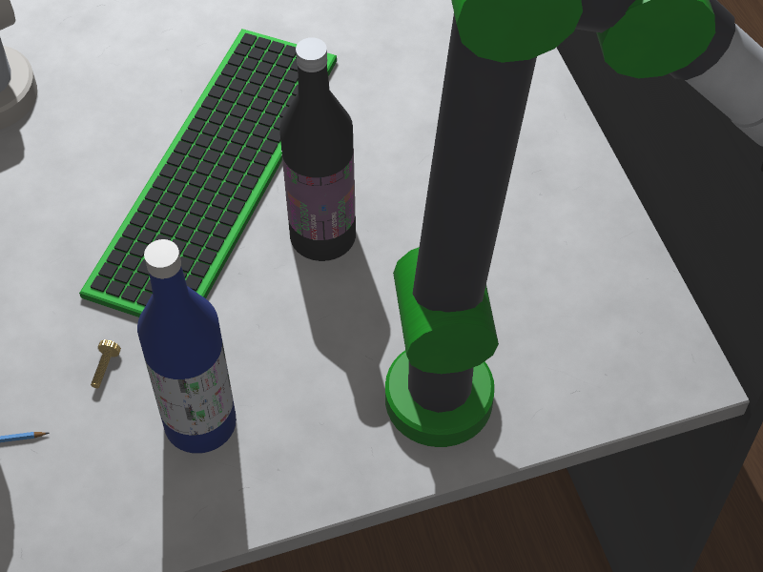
[request] Kindly provide the distance between the bottle at (x=185, y=357) and the keyboard at (x=206, y=175). Round it.
[reply] 0.4 m.
[request] camera to the bolt at (x=107, y=353) distance pls
Round it.
[reply] 1.5 m.
[request] Check whether the distance from the camera to the point at (x=345, y=26) exceeds 3 m.
[reply] No.
[request] Depth reading at the point at (x=263, y=24)? Round it.
[reply] 1.8 m.
